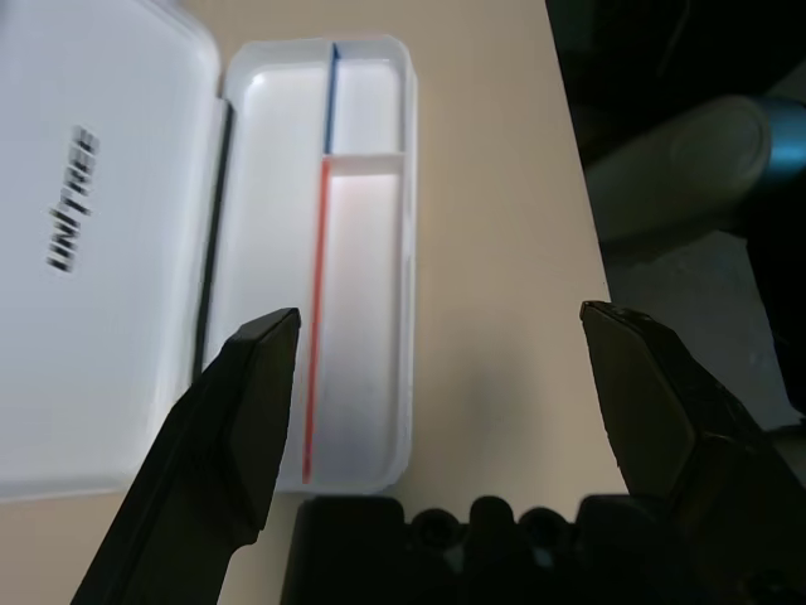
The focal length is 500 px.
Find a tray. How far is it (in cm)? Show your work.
Position in the image: (359, 279)
Edges: (215, 262), (415, 266)
Apparent size = √((415 - 215)² + (266 - 262)²) = 200 px
Real size ≈ 8.4 cm
Depth = focal length × real size / apparent size = 500 × 8.4 / 200 = 21.0 cm
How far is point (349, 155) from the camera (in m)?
0.221
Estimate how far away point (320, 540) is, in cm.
6.3
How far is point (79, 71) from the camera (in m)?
0.173
